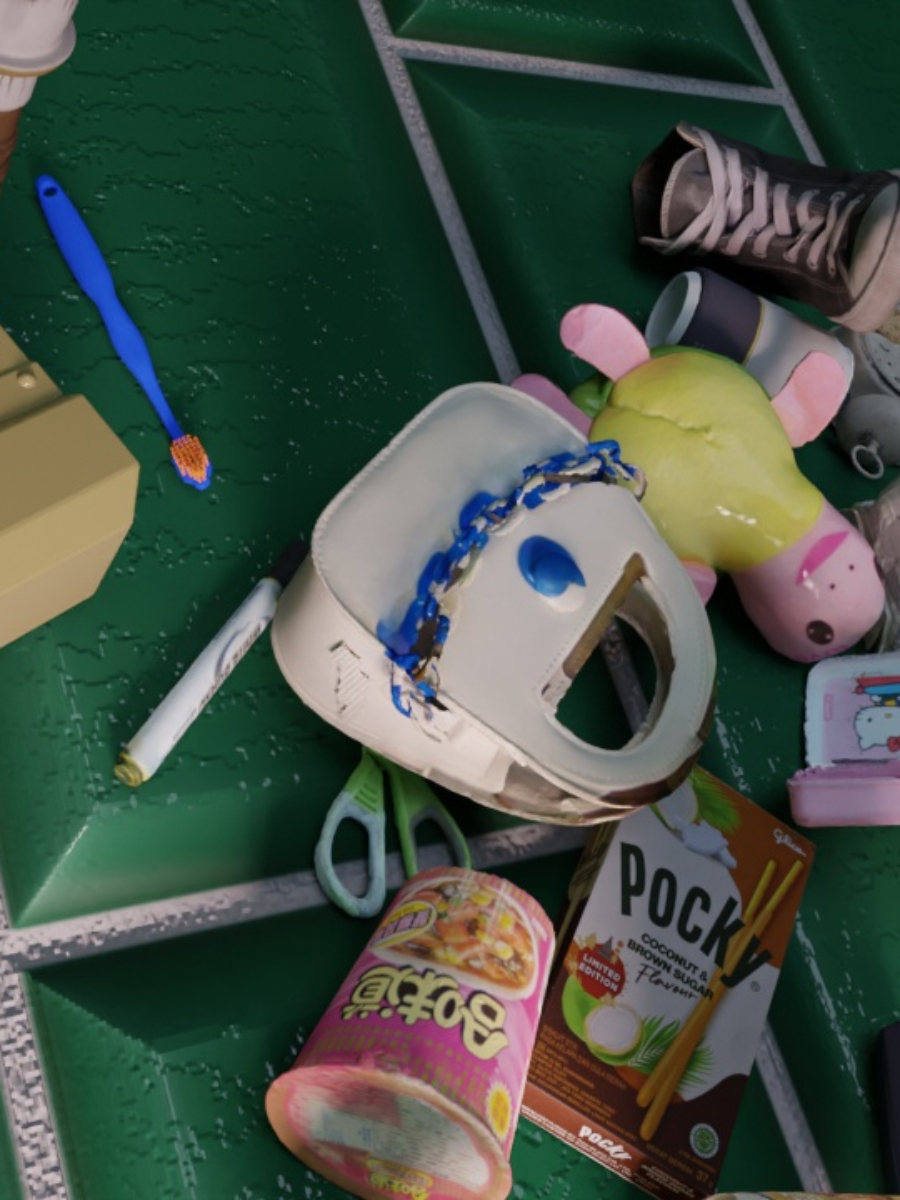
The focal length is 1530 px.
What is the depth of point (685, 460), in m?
0.776
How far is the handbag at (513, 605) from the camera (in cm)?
68.8
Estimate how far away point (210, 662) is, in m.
0.667
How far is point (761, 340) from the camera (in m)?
0.878
